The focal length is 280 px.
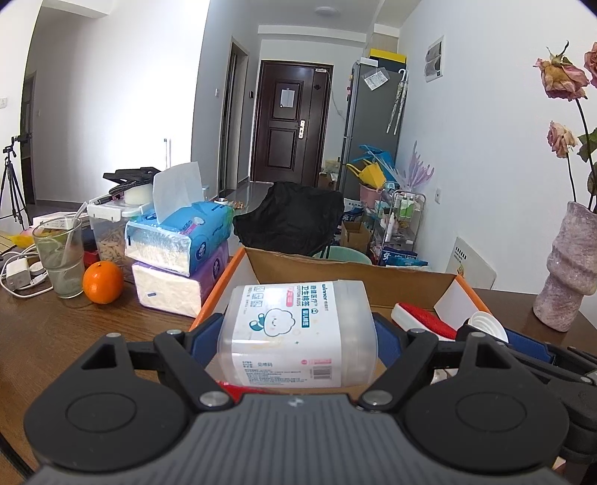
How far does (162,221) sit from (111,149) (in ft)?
9.705

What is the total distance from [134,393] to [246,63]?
13.983 feet

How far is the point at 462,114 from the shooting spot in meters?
1.293

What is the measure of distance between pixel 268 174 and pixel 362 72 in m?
2.571

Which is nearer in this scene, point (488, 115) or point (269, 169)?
point (488, 115)

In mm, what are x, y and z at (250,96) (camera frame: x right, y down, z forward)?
(-718, -2369, 3826)

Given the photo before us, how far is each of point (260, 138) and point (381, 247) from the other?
10.727 ft

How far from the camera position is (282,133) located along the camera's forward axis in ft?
14.117

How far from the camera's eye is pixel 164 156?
7.832 feet

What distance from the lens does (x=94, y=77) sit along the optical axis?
2031 millimetres

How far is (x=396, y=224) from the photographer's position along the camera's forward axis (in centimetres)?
188.1

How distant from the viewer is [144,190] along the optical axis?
1.165ft

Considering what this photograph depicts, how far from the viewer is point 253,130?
4.304 metres

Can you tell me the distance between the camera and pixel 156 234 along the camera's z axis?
0.296 meters

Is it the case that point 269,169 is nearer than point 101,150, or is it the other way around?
point 101,150

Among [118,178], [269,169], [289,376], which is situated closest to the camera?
[289,376]

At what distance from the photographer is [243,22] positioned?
2.718 metres

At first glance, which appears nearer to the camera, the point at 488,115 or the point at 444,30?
the point at 488,115

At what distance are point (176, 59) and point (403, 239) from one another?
2.556m

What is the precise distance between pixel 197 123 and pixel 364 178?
1.685 meters

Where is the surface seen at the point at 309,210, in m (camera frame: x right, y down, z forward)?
(0.069, -0.221, 1.617)

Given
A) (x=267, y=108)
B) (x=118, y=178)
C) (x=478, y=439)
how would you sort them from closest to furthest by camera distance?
1. (x=478, y=439)
2. (x=118, y=178)
3. (x=267, y=108)

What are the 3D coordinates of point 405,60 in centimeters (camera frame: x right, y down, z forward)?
(115.3, -201.6, 232.5)
